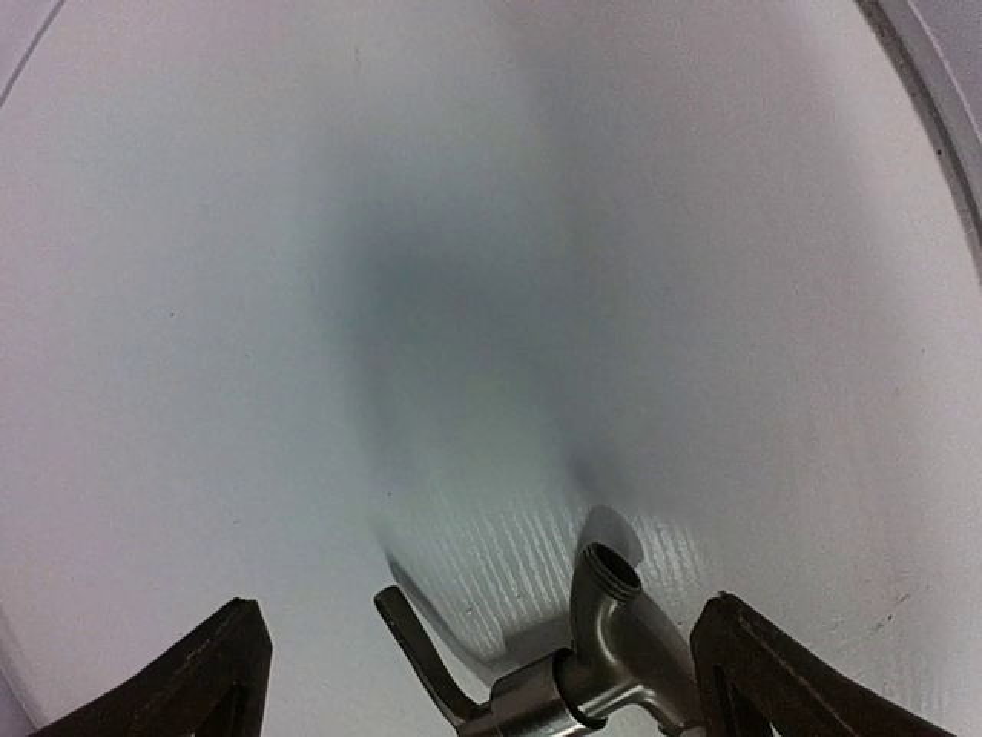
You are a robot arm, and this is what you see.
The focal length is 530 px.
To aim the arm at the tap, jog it 0.036m to the right and 0.038m down.
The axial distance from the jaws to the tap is 0.015m.
